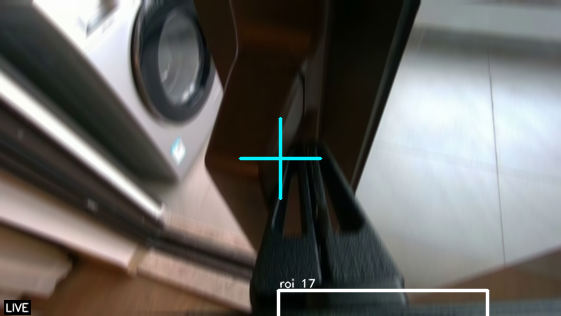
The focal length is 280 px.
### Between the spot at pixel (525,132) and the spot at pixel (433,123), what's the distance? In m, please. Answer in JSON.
{"value_m": 0.40}

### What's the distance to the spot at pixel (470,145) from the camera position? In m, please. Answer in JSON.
{"value_m": 1.27}

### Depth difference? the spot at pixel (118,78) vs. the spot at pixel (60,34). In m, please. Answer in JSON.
{"value_m": 0.15}

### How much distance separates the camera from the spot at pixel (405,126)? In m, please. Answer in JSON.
{"value_m": 1.35}

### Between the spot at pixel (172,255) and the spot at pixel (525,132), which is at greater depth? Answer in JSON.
{"value": "spot at pixel (525,132)"}

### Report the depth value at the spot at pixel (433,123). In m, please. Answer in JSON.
{"value_m": 1.34}

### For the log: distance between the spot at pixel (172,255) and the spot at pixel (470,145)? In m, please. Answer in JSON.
{"value_m": 1.37}

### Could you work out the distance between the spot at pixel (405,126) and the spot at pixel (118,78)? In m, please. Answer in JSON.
{"value_m": 1.20}

